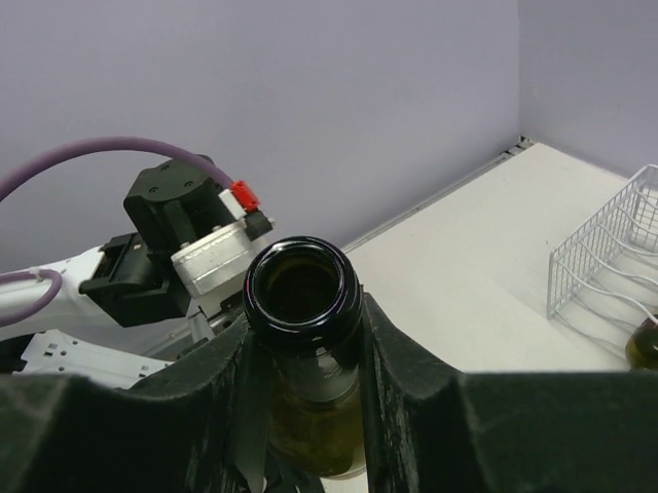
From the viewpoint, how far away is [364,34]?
65.4 centimetres

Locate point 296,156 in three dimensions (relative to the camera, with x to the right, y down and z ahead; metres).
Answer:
(-0.063, -0.165, 0.724)

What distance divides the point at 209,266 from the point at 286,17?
517 mm

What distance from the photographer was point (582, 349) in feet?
1.774

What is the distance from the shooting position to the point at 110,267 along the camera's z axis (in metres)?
0.340

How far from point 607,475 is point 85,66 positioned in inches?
25.81

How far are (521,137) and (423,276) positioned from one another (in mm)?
462

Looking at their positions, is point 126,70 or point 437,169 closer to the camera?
point 126,70

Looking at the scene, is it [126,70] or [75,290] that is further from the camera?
[126,70]

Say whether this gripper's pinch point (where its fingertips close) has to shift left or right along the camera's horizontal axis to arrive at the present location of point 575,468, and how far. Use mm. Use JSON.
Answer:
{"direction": "right", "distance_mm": 24}

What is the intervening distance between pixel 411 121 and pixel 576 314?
0.445 metres

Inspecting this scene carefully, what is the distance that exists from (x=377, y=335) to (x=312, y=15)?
631mm

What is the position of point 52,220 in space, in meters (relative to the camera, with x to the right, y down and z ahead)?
(-0.427, -0.043, 0.611)

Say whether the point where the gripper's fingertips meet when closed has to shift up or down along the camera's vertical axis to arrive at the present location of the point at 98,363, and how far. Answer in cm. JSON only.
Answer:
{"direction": "down", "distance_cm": 11.6}

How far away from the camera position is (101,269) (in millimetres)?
340

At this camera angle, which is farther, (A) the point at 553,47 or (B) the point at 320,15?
(A) the point at 553,47

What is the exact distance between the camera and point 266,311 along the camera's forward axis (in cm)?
10.7

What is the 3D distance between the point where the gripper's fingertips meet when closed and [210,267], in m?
0.088

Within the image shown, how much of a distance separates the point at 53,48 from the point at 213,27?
20.2 centimetres

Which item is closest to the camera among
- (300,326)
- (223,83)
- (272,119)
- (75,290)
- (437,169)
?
(300,326)

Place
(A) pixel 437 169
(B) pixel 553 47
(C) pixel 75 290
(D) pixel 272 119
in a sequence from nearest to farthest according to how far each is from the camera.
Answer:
1. (C) pixel 75 290
2. (D) pixel 272 119
3. (B) pixel 553 47
4. (A) pixel 437 169

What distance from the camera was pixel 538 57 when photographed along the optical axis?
76.3 cm

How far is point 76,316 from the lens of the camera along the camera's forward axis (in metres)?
0.363

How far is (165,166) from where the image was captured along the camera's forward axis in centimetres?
30.2

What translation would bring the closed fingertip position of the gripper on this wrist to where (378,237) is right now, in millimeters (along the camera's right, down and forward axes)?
(101, -42, 669)

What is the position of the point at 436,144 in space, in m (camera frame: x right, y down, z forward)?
(0.218, -0.217, 0.838)

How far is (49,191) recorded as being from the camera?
586mm
